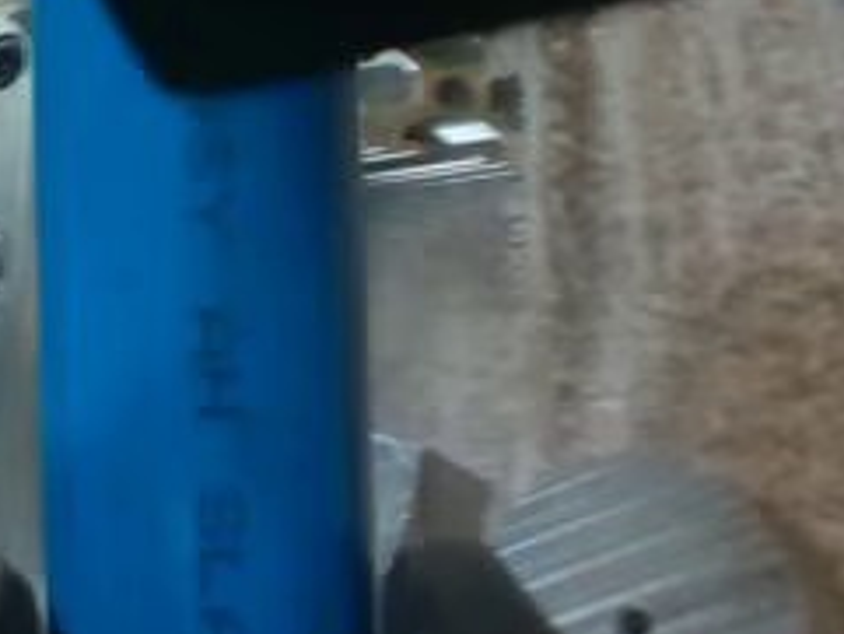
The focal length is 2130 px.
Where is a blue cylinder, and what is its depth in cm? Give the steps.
Position in the image: (201, 313)
Opposite edges: (44, 390), (359, 379)
Size in pixels = sqrt((359 - 44)^2 + (390 - 379)^2) = 315 px
True size: about 1.5 cm
Distance from the camera = focal length * true size / size in pixels = 2130 * 1.5 / 315 = 10.1 cm
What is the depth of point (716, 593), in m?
0.30
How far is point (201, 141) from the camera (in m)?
0.10
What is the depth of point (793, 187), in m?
0.35
